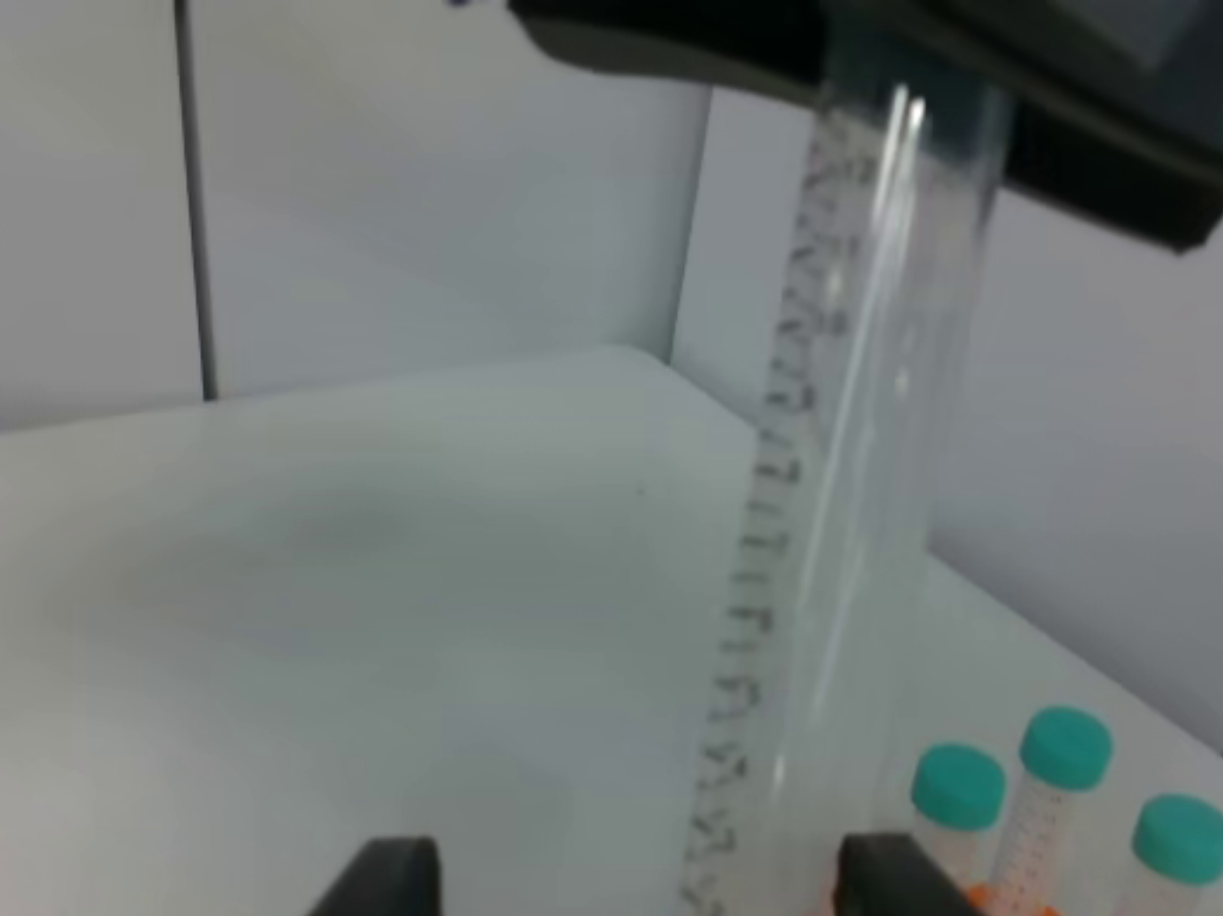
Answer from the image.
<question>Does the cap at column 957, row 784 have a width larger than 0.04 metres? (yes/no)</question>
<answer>no</answer>
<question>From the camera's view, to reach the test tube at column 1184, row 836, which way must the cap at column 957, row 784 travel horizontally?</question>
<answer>right</answer>
